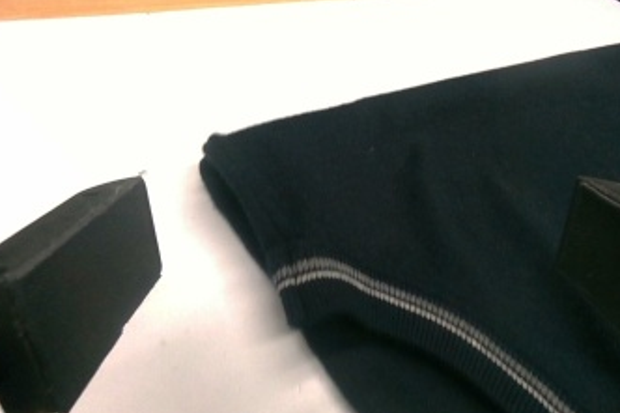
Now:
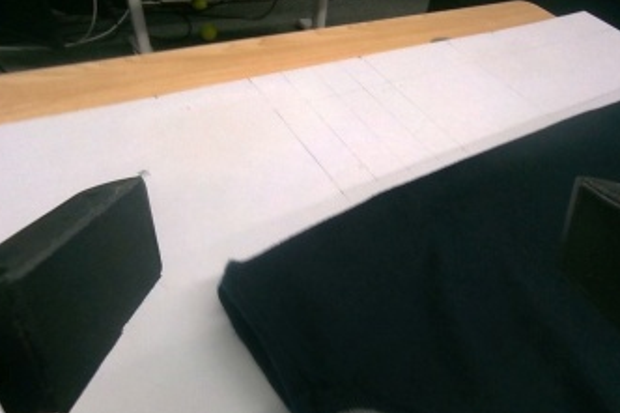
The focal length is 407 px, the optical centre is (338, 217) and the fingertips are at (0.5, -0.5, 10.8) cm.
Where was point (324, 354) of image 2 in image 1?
[300, 214]
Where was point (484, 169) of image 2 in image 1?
[471, 90]
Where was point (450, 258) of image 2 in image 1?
[432, 159]
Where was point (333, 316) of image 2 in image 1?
[311, 187]
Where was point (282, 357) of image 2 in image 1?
[259, 213]
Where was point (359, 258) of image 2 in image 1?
[341, 146]
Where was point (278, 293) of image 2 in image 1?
[258, 161]
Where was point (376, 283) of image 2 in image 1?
[356, 168]
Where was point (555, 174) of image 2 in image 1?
[540, 103]
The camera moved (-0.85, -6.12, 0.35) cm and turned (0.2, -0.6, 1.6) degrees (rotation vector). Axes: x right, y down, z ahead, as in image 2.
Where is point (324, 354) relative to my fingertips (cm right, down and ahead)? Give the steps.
In image 1: (300, 214)
Lens distortion: small
Without the rotation = (300, 214) rotated by (-0.2, 0.6, -1.6) degrees = (304, 216)
Parallax in y = 216 - 354 = -138 px
Pixels from centre = 216 - 217 = -1 px
Depth = (focal length * move down - pixels from centre * move ahead) / parallax = (407 * (-6.12) - (-1) * 0.35) / (-138) = (-2490.84 - (-0.35)) / (-138) = -2490.49 / (-138) = 18.0 cm
Right of the camera = (x - centre x) * depth / focal length = (324 - 338) * 18.0 / 407 = -0.6 cm
Down from the camera = (y - centre y) * depth / focal length = (354 - 217) * 18.0 / 407 = 6.1 cm
Offset = (right, down, depth) - fingertips = (-0.6, 6.1, 18.0) - (0.5, -0.5, 10.8) = (-1.1, 6.6, 7.2) cm
Between the fingers? no
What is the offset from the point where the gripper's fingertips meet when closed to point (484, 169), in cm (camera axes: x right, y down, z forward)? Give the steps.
In image 1: (471, 90)
Lens distortion: small
Without the rotation = (471, 90) rotated by (-0.2, 0.6, -1.6) degrees = (472, 87)
Parallax in y = 87 - 169 = -82 px
Pixels from centre = 87 - 217 = -130 px
Depth = (focal length * move down - pixels from centre * move ahead) / parallax = (407 * (-6.12) - (-130) * 0.35) / (-82) = (-2490.84 - (-45.5)) / (-82) = -2445.34 / (-82) = 29.8 cm
Right of the camera = (x - centre x) * depth / focal length = (484 - 338) * 29.8 / 407 = 10.7 cm
Down from the camera = (y - centre y) * depth / focal length = (169 - 217) * 29.8 / 407 = -3.5 cm
Offset = (right, down, depth) - fingertips = (10.7, -3.5, 29.8) - (0.5, -0.5, 10.8) = (10.2, -3.0, 19.0) cm
Between the fingers? no
